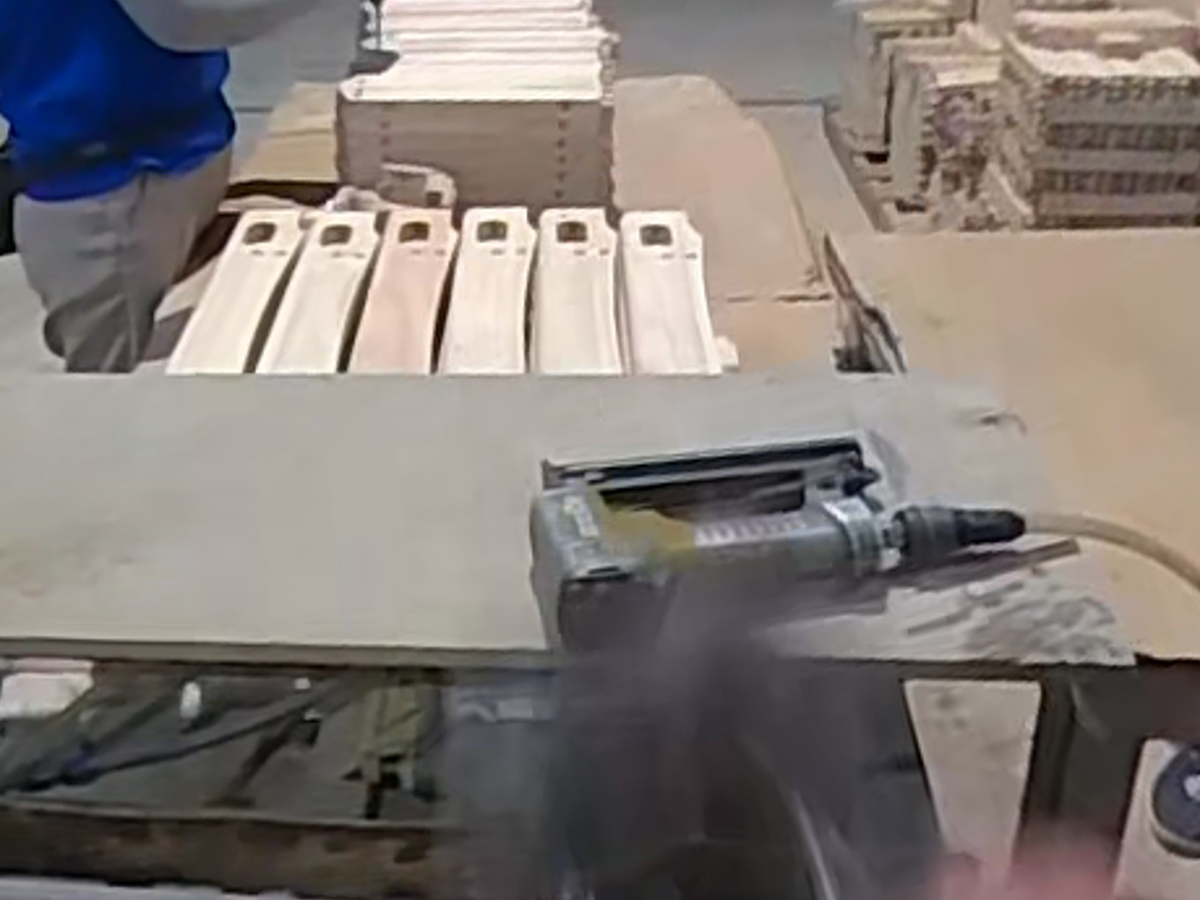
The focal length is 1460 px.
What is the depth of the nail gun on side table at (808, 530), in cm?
76.5
